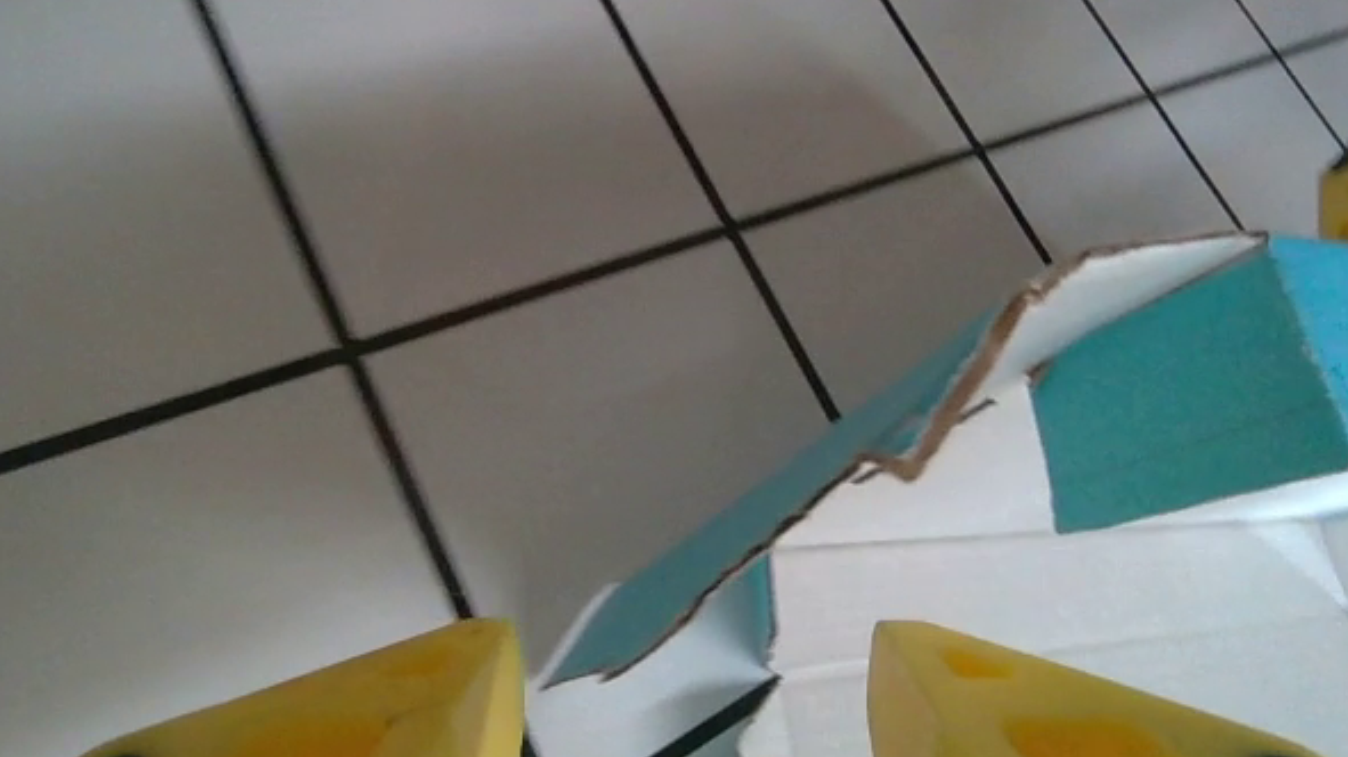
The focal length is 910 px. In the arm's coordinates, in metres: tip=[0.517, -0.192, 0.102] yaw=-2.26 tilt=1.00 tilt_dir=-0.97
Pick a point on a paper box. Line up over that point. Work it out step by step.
Paper box: pixel (1143, 479)
Where the gripper would land: (505, 724)
Offset right in the image ≈ 0.050 m
Offset up in the image ≈ 0.021 m
Image right, in the arm's axes = (cos(yaw), sin(yaw)) = (cos(-2.26), sin(-2.26)) = (-0.636, -0.772)
Image up, in the arm's axes = (-sin(yaw), cos(yaw)) = (0.772, -0.636)
Move = offset right × image right + offset up × image up = 0.050 × (-0.636, -0.772) + 0.021 × (0.772, -0.636) = (-0.016, -0.052) m
Goal = tip + move = (0.517, -0.192) + (-0.016, -0.052) = (0.501, -0.244) m
Length of the move = √((-0.016)² + (-0.052)²) = 0.054 m
Lined up before the move (within 0.02 m)? 0.054 ≥ 0.02, so no
